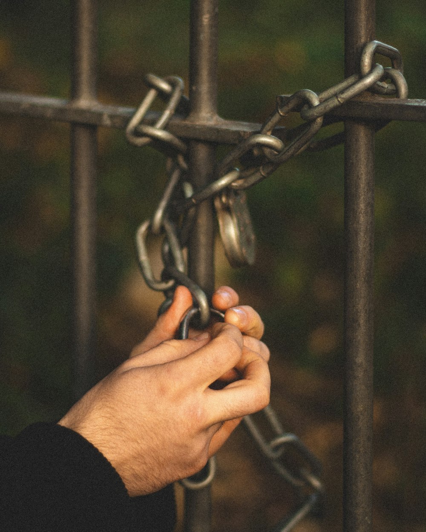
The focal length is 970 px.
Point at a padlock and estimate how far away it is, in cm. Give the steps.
Position in the image: (235, 227)
Opposite edges: (228, 188), (243, 265)
Span in the image = √((243 − 228)² + (265 − 188)²) = 78 px
Real span ≈ 5.8 cm
Depth = focal length × real span / span in the image = 970 × 5.8 / 78 = 72.1 cm
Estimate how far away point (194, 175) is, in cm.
72.5
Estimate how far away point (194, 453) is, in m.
0.68
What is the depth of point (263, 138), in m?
0.64
